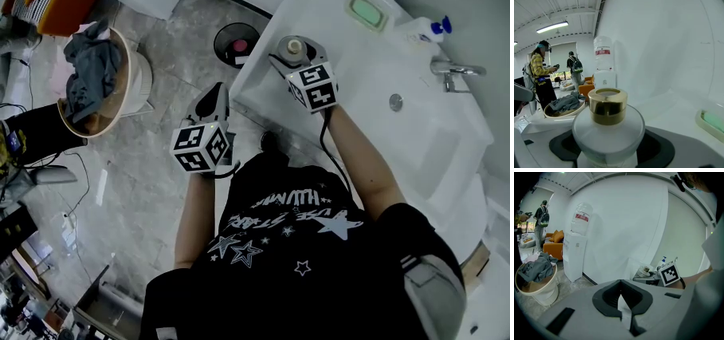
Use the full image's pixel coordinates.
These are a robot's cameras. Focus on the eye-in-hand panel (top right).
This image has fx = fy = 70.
**Question:** If you measured from the camera, would the point at 594,47 or the point at 566,84 be closer?
**Answer:** The point at 594,47

**Question:** Is the separation between the point at 563,38 and the camera under 6000 mm? (yes/no)
**Answer:** Yes

**Question:** Which has the lower depth value, the point at 625,44 or the point at 580,41?
**Answer:** The point at 625,44

**Question:** what depth is the point at 576,112 at
Answer in millimeters.
**Answer:** 641 mm

**Question:** What depth does the camera see the point at 636,100 at? Answer in millimeters.
**Answer:** 581 mm

**Question:** How far off is the point at 576,112 from the point at 636,100? Answer in millimeters.
**Answer:** 674 mm

